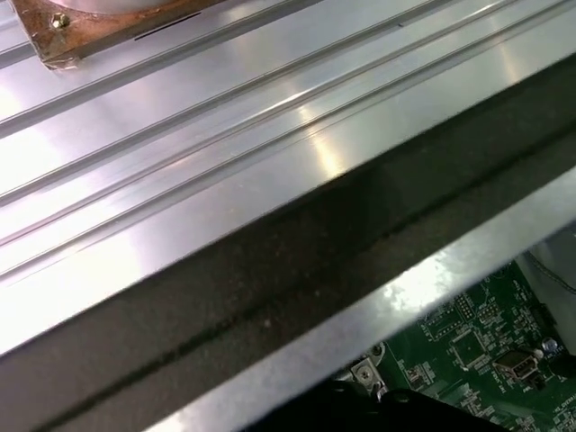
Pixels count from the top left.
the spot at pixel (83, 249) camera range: 19.6 cm
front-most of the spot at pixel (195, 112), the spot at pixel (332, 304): the spot at pixel (332, 304)
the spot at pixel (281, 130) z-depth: 21.7 cm
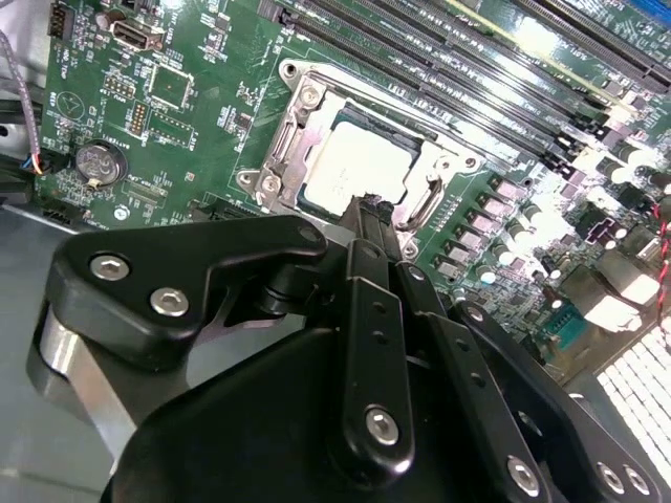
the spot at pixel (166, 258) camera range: 8.0 cm
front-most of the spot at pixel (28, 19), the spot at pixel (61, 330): the spot at pixel (61, 330)
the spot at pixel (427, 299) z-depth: 11.3 cm
